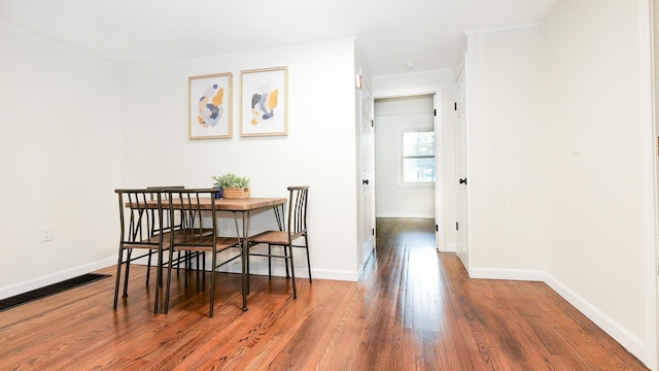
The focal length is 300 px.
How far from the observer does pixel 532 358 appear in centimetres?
152

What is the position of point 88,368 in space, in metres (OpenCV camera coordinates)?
(-1.18, 0.89, 1.48)

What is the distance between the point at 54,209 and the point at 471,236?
3.93 meters

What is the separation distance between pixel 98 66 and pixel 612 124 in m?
4.48

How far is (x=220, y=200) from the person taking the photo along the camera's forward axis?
247 cm

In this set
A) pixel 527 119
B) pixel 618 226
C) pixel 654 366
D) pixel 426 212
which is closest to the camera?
pixel 654 366

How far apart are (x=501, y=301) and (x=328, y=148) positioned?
1.87 m

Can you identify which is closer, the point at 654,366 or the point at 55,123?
the point at 654,366

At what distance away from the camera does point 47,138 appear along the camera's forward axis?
282cm

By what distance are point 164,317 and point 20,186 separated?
1873 millimetres

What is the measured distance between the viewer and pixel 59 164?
9.53 ft

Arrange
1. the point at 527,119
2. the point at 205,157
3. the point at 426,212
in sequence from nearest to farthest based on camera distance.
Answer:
the point at 527,119 → the point at 205,157 → the point at 426,212

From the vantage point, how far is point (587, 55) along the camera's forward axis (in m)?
1.96

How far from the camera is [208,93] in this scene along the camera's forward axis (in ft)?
10.4

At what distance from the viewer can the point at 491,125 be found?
2756 millimetres

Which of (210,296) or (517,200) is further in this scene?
(517,200)

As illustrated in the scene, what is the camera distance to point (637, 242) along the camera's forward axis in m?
1.55

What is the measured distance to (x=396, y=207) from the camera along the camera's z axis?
23.5ft

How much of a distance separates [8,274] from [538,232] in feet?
14.7

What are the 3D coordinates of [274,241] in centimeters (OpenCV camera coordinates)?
(-44, 45, 241)

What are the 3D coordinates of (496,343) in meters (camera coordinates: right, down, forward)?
(0.92, 0.87, 1.66)

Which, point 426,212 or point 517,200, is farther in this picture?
point 426,212

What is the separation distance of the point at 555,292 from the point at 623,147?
4.31ft
